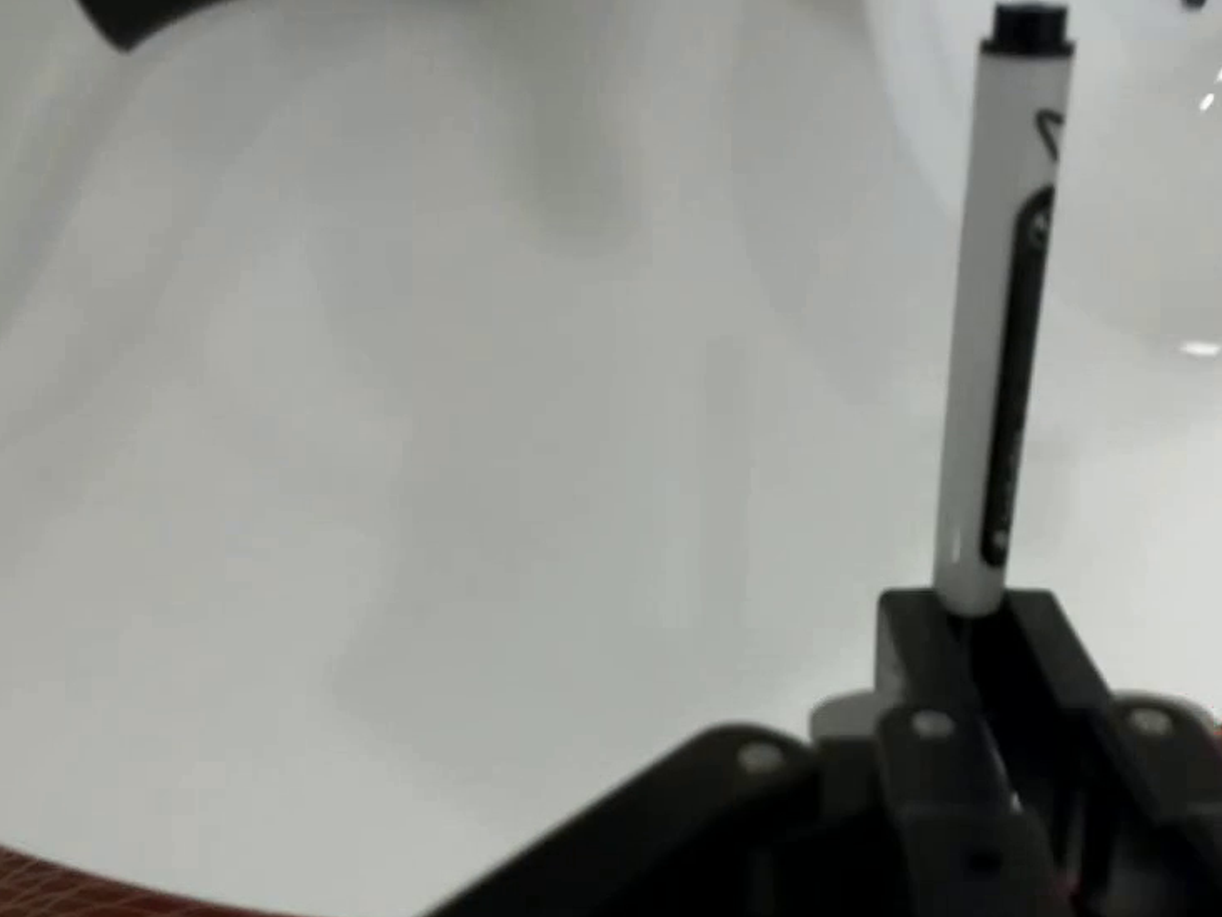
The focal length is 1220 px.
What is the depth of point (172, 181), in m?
0.254
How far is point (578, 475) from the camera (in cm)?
29.0
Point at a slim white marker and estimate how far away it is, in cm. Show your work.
Position in the image: (984, 353)
Endpoints: (971, 618), (1030, 3)
Apparent size = √((1030 - 971)² + (618 - 3)²) = 618 px
Physical size ≈ 7.5 cm
Depth = focal length · physical size / apparent size = 1220 · 7.5 / 618 = 14.8 cm
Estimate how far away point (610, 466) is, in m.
0.289
